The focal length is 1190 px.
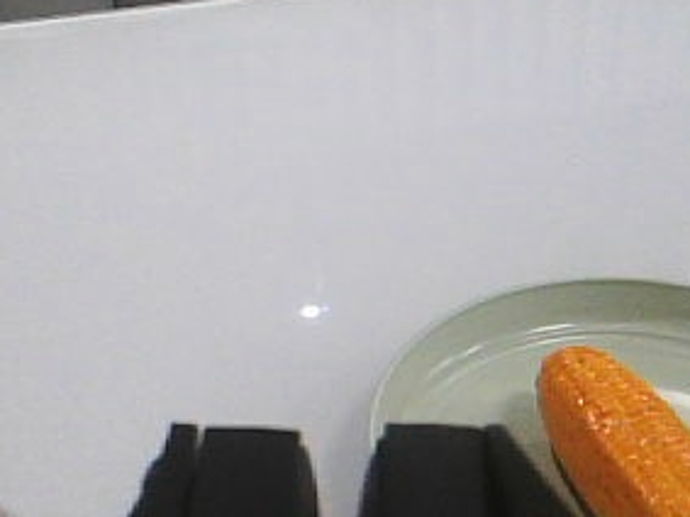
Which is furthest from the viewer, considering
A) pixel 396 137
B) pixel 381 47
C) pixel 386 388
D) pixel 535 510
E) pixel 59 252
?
pixel 381 47

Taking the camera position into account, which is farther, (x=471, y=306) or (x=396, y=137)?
(x=396, y=137)

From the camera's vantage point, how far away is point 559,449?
43.8 cm

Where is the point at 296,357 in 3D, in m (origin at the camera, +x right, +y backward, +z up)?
(-0.021, -0.526, -0.043)

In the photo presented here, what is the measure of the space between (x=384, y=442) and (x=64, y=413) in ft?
1.347

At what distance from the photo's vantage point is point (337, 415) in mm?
492

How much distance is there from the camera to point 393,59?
0.797 m

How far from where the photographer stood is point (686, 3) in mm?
849

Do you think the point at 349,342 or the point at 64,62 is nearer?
the point at 349,342

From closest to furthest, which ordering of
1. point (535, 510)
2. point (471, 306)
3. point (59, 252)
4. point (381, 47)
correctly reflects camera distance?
point (535, 510), point (471, 306), point (59, 252), point (381, 47)

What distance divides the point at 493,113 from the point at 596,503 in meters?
0.349

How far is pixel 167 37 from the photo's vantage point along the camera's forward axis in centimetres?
84.6

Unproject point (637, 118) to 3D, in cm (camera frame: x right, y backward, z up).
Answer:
(17.1, -70.1, 8.2)

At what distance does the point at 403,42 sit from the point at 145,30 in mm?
190

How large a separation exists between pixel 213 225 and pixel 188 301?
71mm

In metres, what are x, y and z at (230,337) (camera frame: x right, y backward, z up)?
(-0.052, -0.541, -0.036)

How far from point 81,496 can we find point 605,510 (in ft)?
0.645

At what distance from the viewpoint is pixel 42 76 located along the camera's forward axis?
799 millimetres

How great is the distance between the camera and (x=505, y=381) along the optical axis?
0.492 meters

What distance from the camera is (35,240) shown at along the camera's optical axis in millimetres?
622

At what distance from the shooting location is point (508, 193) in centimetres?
63.6

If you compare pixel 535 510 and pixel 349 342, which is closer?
pixel 535 510

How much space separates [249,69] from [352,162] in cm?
15.2
